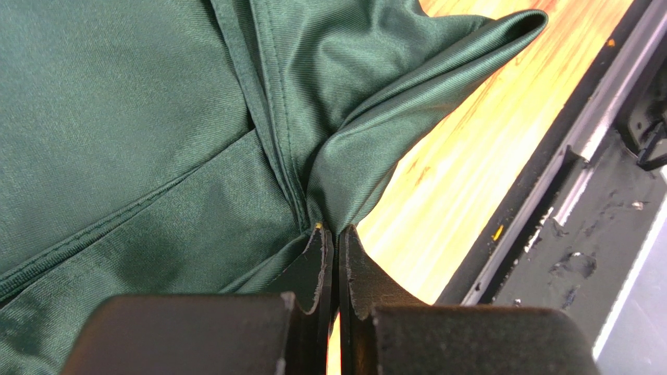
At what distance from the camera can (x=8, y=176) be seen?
0.367 feet

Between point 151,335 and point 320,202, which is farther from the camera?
point 320,202

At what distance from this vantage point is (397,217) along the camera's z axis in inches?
7.20

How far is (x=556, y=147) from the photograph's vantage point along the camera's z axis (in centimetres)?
24.7

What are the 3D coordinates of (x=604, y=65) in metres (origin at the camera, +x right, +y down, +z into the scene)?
(0.213, -0.100, 0.267)

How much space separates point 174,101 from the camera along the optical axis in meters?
0.131

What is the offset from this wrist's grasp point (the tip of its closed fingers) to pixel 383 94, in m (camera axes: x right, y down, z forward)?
(0.021, -0.062, 0.001)

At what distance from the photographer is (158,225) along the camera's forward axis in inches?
5.11

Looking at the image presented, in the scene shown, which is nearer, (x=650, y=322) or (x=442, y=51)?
(x=442, y=51)

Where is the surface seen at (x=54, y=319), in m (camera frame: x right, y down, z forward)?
(-0.099, 0.045, 0.117)

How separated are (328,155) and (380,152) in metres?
0.023

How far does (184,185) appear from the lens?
0.133m

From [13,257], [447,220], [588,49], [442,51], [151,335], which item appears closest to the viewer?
[151,335]

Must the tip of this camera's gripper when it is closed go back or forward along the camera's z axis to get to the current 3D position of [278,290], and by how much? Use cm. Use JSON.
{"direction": "back", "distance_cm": 7.2}

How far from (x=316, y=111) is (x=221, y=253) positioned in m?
0.073

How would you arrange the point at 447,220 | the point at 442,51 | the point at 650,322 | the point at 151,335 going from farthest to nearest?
1. the point at 650,322
2. the point at 447,220
3. the point at 442,51
4. the point at 151,335

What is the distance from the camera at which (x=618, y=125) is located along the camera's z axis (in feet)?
0.878

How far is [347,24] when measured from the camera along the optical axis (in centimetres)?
15.5

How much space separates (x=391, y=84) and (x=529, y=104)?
0.416 feet

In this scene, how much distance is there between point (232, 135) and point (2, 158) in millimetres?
74

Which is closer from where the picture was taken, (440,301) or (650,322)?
(440,301)

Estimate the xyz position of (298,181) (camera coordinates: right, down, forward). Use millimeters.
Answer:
(-17, -4, 148)

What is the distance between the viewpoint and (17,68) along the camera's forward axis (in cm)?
11.1

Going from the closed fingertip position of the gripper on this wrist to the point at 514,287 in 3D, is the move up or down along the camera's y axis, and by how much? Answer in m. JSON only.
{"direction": "down", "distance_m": 0.046}

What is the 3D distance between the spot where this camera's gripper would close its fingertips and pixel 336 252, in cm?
3.8

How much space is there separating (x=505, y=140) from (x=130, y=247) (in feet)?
0.699

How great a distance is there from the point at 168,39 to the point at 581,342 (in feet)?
0.490
